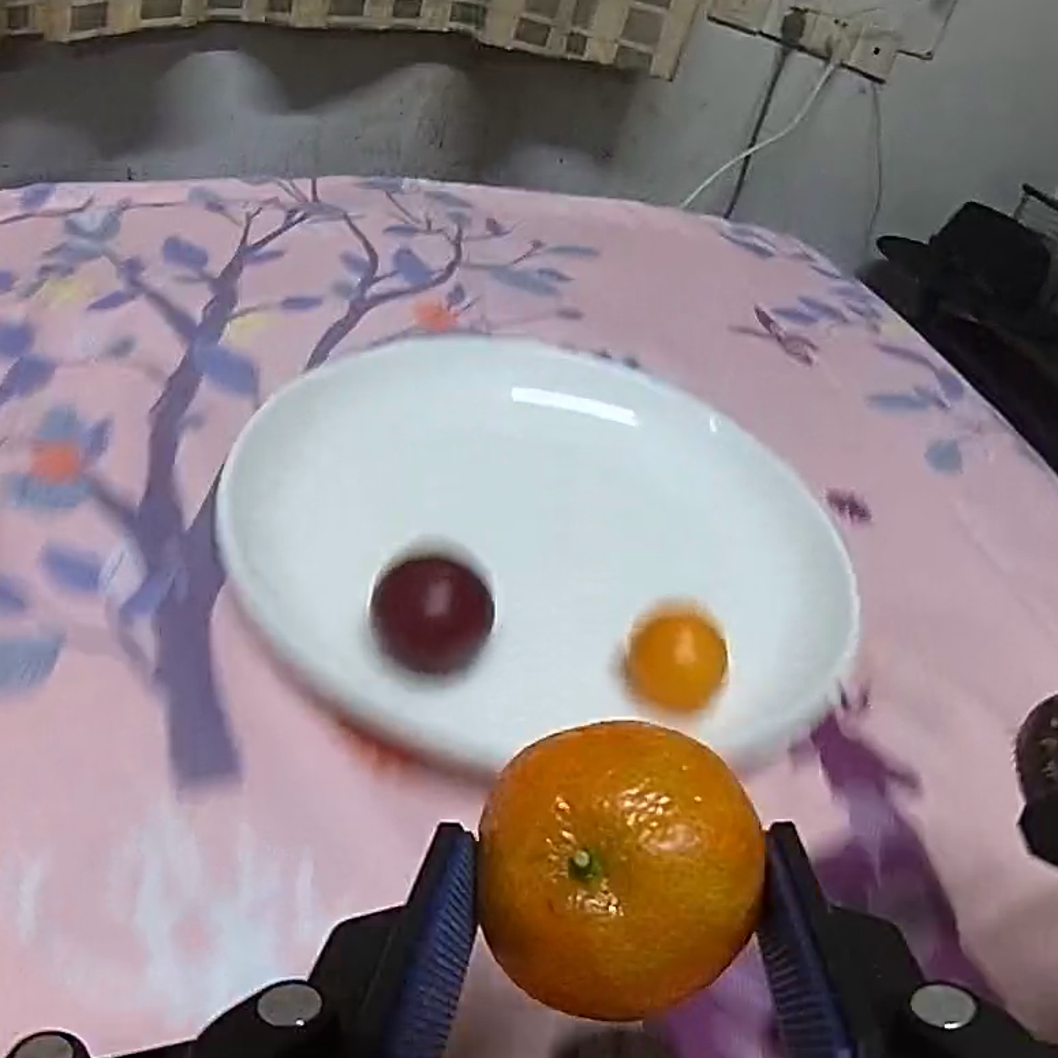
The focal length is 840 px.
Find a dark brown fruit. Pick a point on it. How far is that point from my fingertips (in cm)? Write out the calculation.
Where the fingertips would meet: at (610, 859), depth ≈ 13.1 cm
Dark brown fruit: at (429, 602), depth ≈ 25.8 cm
Ahead = object depth - fingertip depth = 25.8 - 13.1 = 12.7 cm
Right of the fingertips ≈ -5.7 cm
Down from the fingertips ≈ -4.7 cm
Total distance = √(ahead² + right² + down²) = √(12.7² + (-5.7)² + (-4.7)²) = 14.7 cm
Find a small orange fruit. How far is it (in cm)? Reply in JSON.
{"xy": [619, 837], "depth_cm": 10.6}
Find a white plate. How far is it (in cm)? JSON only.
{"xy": [595, 492], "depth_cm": 37.8}
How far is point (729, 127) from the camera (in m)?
1.052
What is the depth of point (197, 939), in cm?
20.0
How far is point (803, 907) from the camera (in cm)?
9.5
